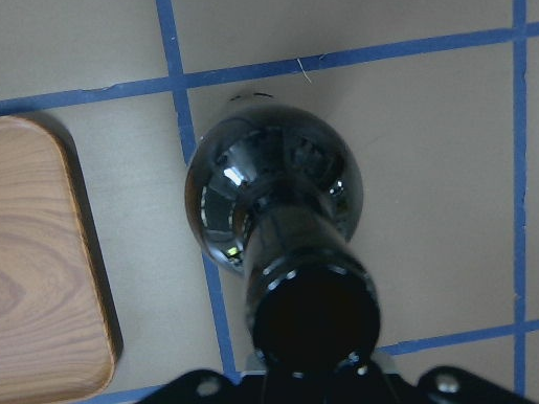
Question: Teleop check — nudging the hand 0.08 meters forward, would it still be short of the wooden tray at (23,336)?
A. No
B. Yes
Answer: B

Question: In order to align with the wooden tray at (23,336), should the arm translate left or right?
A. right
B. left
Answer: B

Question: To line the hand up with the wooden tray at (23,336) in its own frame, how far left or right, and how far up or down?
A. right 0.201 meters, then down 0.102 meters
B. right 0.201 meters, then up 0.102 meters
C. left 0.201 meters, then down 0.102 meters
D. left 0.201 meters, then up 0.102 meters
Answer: C

